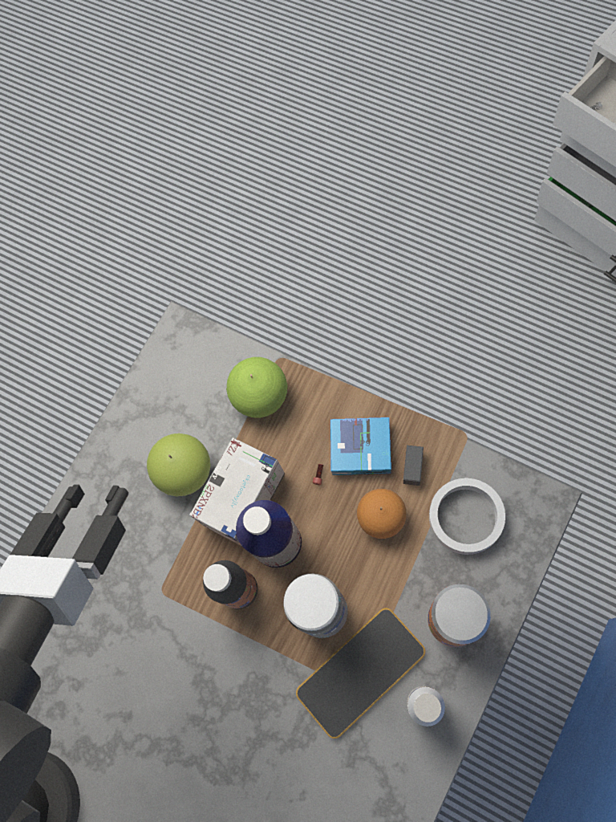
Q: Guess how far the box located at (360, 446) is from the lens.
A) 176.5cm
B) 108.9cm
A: B
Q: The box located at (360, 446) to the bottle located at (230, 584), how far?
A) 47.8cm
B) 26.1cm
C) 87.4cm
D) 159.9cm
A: B
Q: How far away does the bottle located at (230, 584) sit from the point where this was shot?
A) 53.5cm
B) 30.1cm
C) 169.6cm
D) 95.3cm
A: D
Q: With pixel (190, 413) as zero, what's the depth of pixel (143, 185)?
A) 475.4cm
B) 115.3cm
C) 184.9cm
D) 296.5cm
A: B
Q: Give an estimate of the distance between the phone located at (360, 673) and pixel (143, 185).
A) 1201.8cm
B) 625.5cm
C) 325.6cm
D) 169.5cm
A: D
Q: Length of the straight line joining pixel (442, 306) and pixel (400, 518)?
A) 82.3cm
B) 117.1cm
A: B
